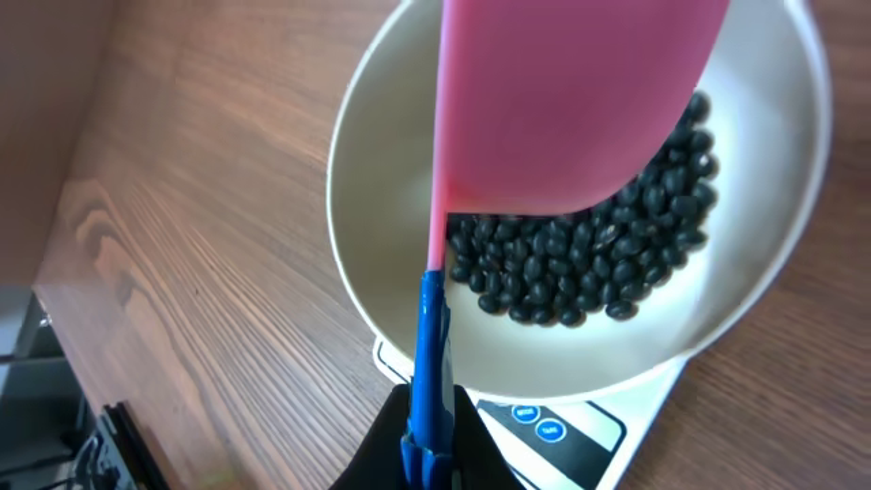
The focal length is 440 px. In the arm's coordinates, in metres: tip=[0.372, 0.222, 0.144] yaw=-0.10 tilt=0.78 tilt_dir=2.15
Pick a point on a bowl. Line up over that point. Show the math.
Bowl: pixel (531, 365)
Spot straight below the gripper: (529, 373)
Offset right in the picture ≈ -0.004 m
Offset up in the picture ≈ 0.001 m
Picture right, in the arm's axes = (cos(yaw), sin(yaw)) = (cos(-0.10), sin(-0.10)) = (0.995, -0.100)
Picture up, in the arm's axes = (-sin(yaw), cos(yaw)) = (0.100, 0.995)
Move = offset right × picture right + offset up × picture up = -0.004 × (0.995, -0.100) + 0.001 × (0.100, 0.995) = (-0.004, 0.001) m
Target = tip + move = (0.372, 0.222) + (-0.004, 0.001) = (0.368, 0.223) m
Distance to move = √((-0.004)² + 0.001²) = 0.004 m
Lined up before the move (within 0.02 m)? 0.004 < 0.02, so yes
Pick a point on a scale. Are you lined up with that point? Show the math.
Scale: pixel (566, 444)
Spot straight below the gripper: (529, 373)
Offset right in the picture ≈ -0.009 m (measured parallel to the ground, though from here the point appears right of the landing spot)
Offset up in the picture ≈ -0.041 m
Picture right, in the arm's axes = (cos(yaw), sin(yaw)) = (cos(-0.10), sin(-0.10)) = (0.995, -0.100)
Picture up, in the arm's axes = (-sin(yaw), cos(yaw)) = (0.100, 0.995)
Move = offset right × picture right + offset up × picture up = -0.009 × (0.995, -0.100) + (-0.041) × (0.100, 0.995) = (-0.013, -0.040) m
Target = tip + move = (0.372, 0.222) + (-0.013, -0.040) = (0.359, 0.182) m
Distance to move = √((-0.013)² + (-0.040)²) = 0.042 m
Lined up (within 0.02 m)? 0.042 ≥ 0.02, so no
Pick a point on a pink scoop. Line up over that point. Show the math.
Pink scoop: pixel (569, 74)
Spot straight below the gripper: (529, 373)
Offset right in the picture ≈ 0.035 m
Offset up in the picture ≈ 0.061 m
Picture right, in the arm's axes = (cos(yaw), sin(yaw)) = (cos(-0.10), sin(-0.10)) = (0.995, -0.100)
Picture up, in the arm's axes = (-sin(yaw), cos(yaw)) = (0.100, 0.995)
Move = offset right × picture right + offset up × picture up = 0.035 × (0.995, -0.100) + 0.061 × (0.100, 0.995) = (0.041, 0.057) m
Target = tip + move = (0.372, 0.222) + (0.041, 0.057) = (0.413, 0.279) m
Distance to move = √(0.041² + 0.057²) = 0.070 m
Lined up before the move (within 0.02 m)? 0.070 ≥ 0.02, so no
